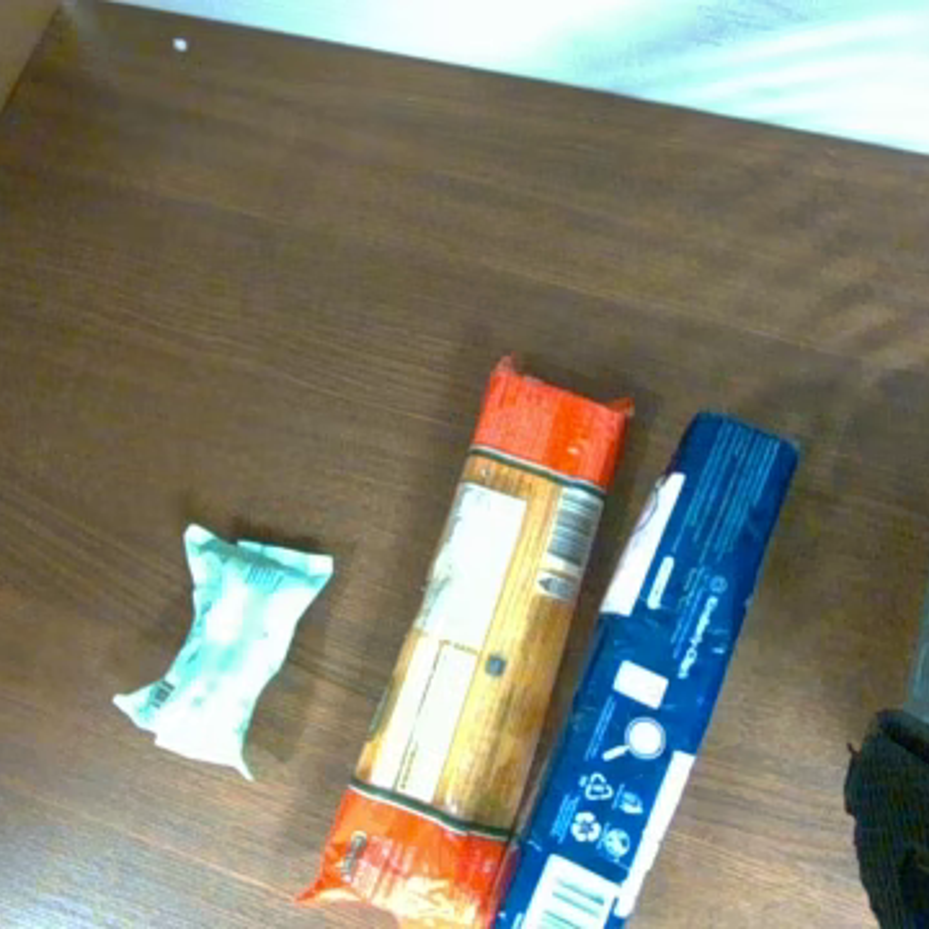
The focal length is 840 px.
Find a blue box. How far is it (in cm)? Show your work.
Pixel: (687, 571)
Endpoints: (588, 662), (711, 709)
Span in the image = √((711 - 588)² + (709 - 662)²) = 132 px
Real span ≈ 5.8 cm
Distance = focal length · real span / span in the image = 840 · 5.8 / 132 = 36.9 cm
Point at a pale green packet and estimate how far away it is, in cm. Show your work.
Pixel: (256, 581)
Endpoints: (177, 753), (260, 541)
Span in the image = √((260 - 177)² + (753 - 541)²) = 228 px
Real span ≈ 11.7 cm
Distance = focal length · real span / span in the image = 840 · 11.7 / 228 = 43.1 cm
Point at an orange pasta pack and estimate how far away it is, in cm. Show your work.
Pixel: (434, 796)
Endpoints: (410, 631), (553, 683)
Span in the image = √((553 - 410)² + (683 - 631)²) = 152 px
Real span ≈ 7.8 cm
Distance = focal length · real span / span in the image = 840 · 7.8 / 152 = 43.1 cm
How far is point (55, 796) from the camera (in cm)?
45.8
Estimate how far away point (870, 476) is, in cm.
46.4
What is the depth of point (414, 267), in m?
0.532
